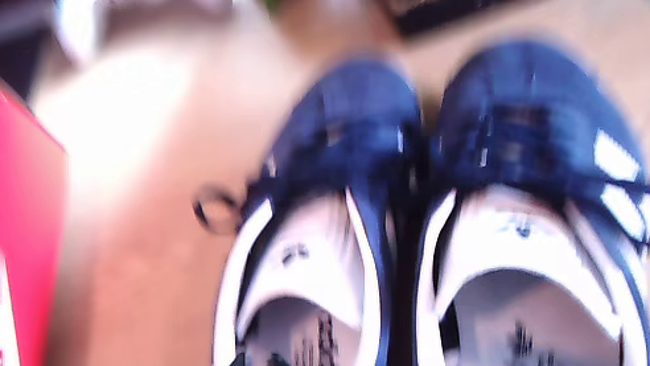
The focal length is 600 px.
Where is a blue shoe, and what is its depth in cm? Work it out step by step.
Position in the image: (341, 247)
Edge pixels: (223, 278), (390, 301)
Size in pixels = sqrt((390 - 223)^2 + (301 - 278)^2) = 169 px
Physical size ≈ 7.6 cm
Depth = focal length * physical size / size in pixels = 600 * 7.6 / 169 = 27.0 cm
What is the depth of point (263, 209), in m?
0.276
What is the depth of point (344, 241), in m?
0.258
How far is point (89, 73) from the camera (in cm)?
52.1
